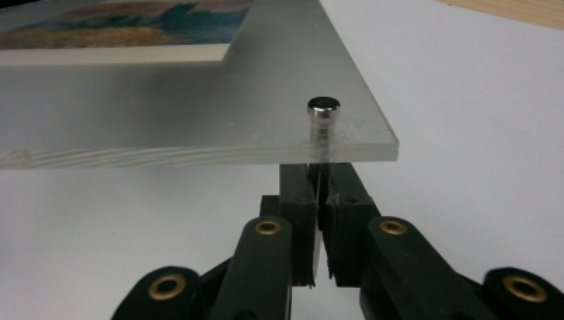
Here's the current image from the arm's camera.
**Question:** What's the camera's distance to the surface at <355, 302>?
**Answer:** I'd estimate 131 mm.

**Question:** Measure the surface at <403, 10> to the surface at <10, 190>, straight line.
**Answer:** Straight line: 340 mm.

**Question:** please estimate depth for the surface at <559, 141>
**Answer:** I'd say 169 mm.

